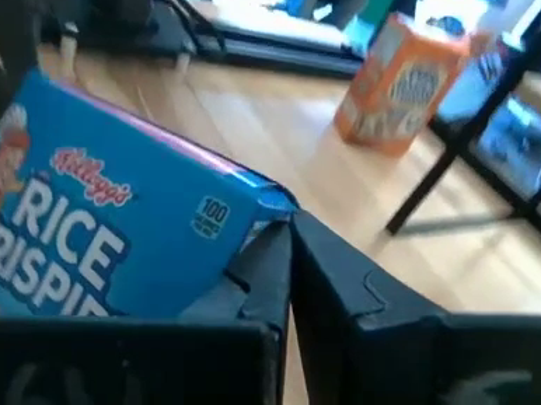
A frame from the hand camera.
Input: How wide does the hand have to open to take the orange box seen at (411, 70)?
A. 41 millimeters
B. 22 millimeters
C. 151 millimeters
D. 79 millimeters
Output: D. 79 millimeters
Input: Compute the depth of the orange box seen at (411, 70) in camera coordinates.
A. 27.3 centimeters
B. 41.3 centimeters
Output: B. 41.3 centimeters
